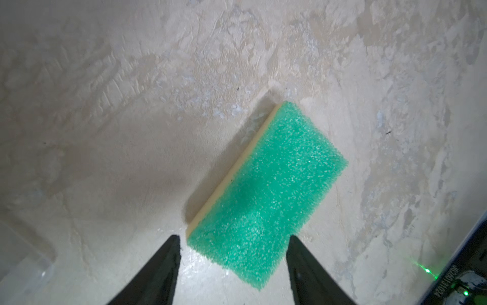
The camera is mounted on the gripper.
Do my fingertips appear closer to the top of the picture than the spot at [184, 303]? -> Yes.
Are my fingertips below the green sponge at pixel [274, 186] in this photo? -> Yes.
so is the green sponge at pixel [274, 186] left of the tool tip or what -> No.
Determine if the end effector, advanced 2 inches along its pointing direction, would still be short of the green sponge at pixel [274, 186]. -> No.
